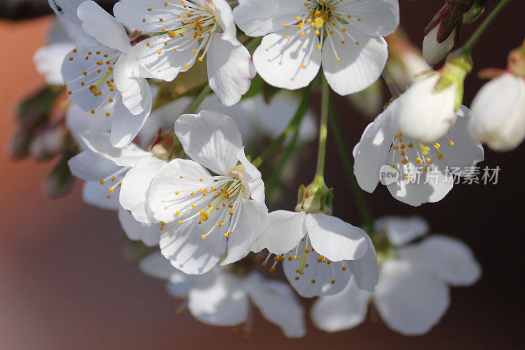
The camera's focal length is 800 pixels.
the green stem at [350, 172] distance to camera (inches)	5.8
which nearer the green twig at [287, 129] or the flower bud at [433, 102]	flower bud
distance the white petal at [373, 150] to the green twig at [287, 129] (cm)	2.1
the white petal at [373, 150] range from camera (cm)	12.5
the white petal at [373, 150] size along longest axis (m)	0.014
